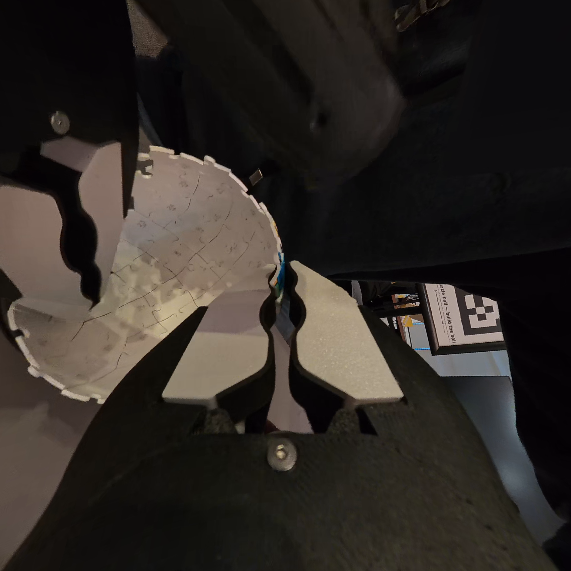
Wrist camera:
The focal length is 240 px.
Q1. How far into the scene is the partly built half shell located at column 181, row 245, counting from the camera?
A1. Roughly 7.3 inches.

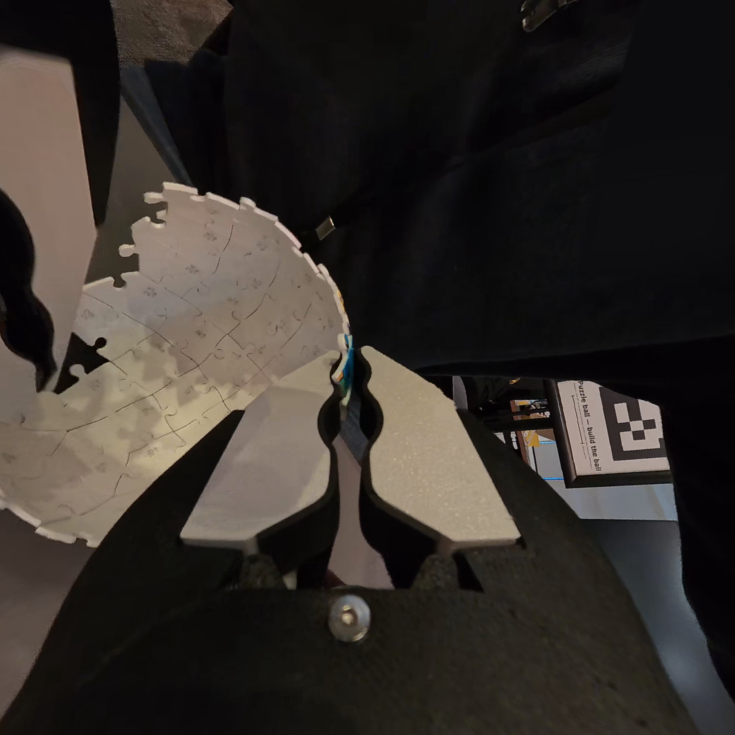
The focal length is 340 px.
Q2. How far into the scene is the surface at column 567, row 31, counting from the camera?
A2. Roughly 6.6 inches.

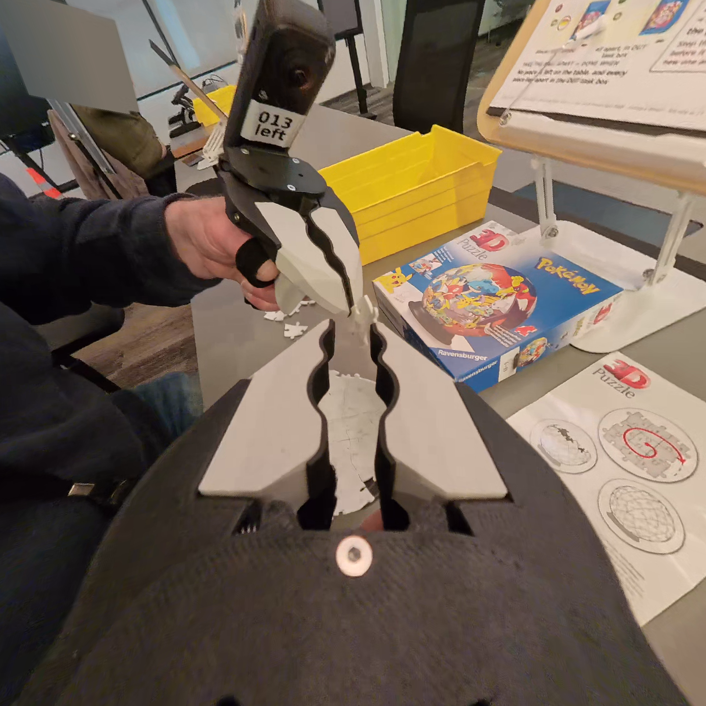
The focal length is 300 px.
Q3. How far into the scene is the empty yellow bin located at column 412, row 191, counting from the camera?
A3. Roughly 16.9 inches.

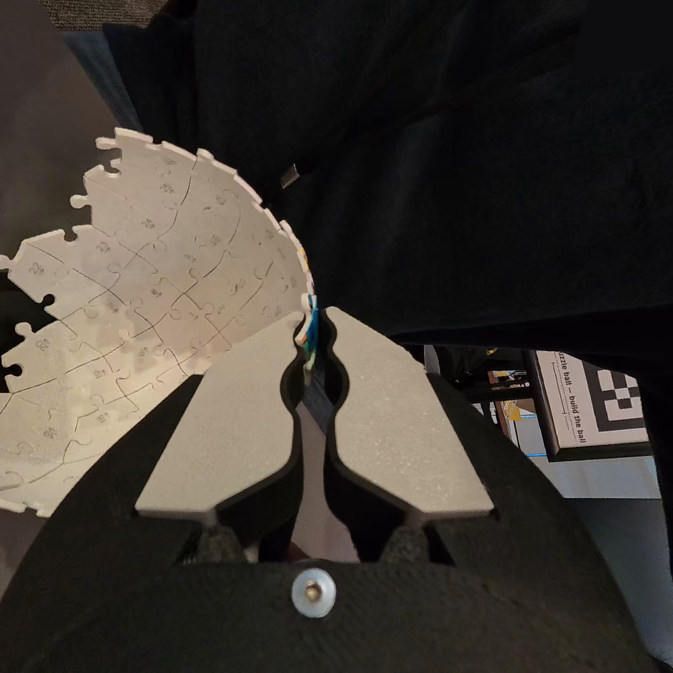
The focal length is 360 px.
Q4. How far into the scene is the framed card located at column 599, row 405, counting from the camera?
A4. Roughly 27.1 inches.

